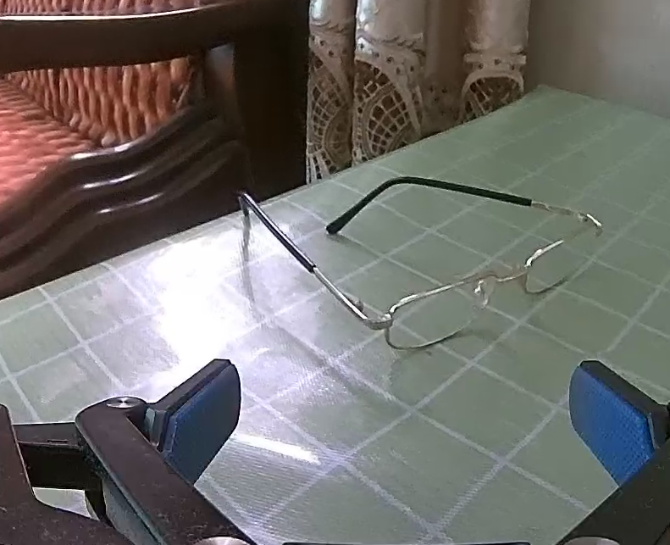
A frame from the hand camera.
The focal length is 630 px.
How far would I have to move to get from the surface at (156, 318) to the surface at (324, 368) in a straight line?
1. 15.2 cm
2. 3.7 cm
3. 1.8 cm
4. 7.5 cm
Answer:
4
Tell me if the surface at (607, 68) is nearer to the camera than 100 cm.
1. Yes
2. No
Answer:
1
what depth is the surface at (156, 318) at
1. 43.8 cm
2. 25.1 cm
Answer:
2
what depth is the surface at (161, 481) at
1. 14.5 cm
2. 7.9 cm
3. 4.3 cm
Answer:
2
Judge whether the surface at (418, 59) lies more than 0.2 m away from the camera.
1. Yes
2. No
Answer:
1
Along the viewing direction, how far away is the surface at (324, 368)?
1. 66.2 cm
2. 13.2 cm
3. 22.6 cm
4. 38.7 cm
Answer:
3
